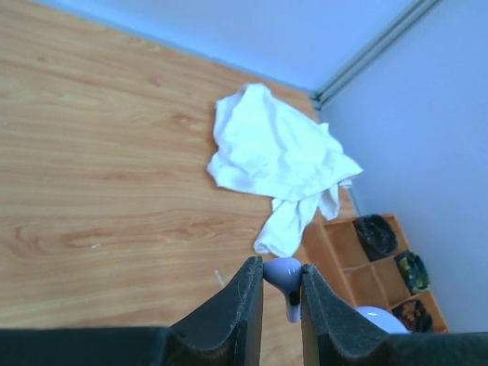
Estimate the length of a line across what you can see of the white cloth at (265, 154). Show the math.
Actual size ≈ 24.9 cm
Edge pixels: (221, 99), (313, 215)
Size in the image = √((313 − 221)² + (215 − 99)²) = 148 px
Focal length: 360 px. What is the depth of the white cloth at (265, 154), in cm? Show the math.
Depth = focal length × actual size / size in the image = 360 × 24.9 / 148 = 60.6 cm
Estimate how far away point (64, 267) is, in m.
0.365
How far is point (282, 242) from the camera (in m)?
0.567
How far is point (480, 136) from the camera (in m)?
0.679
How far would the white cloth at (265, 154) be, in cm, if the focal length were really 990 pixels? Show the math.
Depth = focal length × actual size / size in the image = 990 × 24.9 / 148 = 166.6 cm
